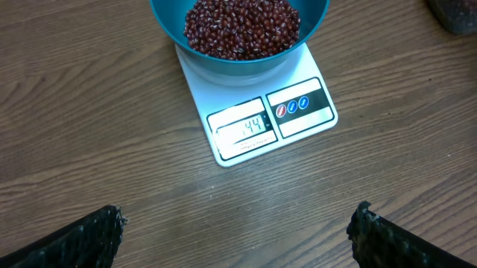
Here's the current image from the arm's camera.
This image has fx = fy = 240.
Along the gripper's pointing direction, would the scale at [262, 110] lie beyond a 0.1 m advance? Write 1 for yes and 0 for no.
1
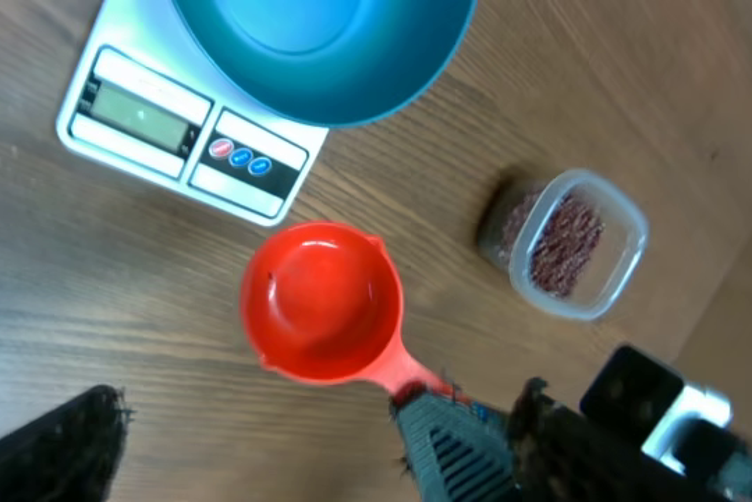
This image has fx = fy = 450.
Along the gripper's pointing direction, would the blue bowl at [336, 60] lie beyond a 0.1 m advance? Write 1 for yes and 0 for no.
1
